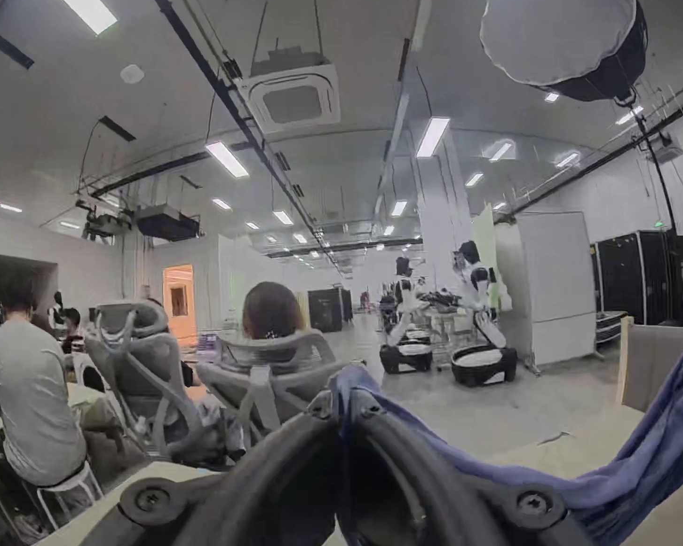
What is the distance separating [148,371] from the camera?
2.818ft

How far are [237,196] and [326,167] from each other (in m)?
2.585

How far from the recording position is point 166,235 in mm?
5965

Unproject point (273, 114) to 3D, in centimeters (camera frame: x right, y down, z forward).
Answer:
(-79.7, -185.6, 271.7)

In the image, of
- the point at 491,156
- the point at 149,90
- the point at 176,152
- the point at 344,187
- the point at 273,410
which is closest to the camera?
the point at 273,410

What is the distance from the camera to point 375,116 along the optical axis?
5180mm

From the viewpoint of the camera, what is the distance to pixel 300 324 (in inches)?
31.34

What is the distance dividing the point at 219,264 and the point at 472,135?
7.200 meters

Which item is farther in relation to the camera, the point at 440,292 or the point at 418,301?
the point at 418,301

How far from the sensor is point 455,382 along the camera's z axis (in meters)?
2.645

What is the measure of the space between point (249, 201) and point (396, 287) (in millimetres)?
5512

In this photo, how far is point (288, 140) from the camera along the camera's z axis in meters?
5.796

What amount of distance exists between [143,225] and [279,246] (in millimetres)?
3980

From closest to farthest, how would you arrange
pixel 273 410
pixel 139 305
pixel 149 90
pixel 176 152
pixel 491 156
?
1. pixel 273 410
2. pixel 139 305
3. pixel 149 90
4. pixel 176 152
5. pixel 491 156

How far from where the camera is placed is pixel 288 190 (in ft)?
20.492

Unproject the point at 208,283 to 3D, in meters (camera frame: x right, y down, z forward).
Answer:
(-3.281, 0.247, 6.099)

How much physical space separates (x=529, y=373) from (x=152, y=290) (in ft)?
26.392

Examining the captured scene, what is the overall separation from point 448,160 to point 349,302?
4534 mm

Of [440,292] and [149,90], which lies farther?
[149,90]

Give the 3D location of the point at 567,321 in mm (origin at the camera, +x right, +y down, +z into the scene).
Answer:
(2577, 532, 2317)

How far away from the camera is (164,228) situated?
563.3cm

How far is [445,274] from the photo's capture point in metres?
5.441

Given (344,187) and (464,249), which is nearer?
(464,249)
